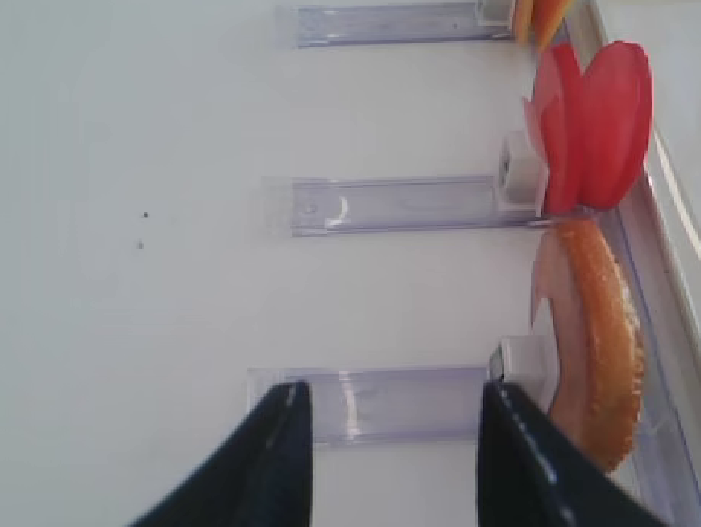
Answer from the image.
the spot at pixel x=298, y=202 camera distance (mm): 400
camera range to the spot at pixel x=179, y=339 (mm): 358
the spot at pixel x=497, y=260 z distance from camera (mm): 373
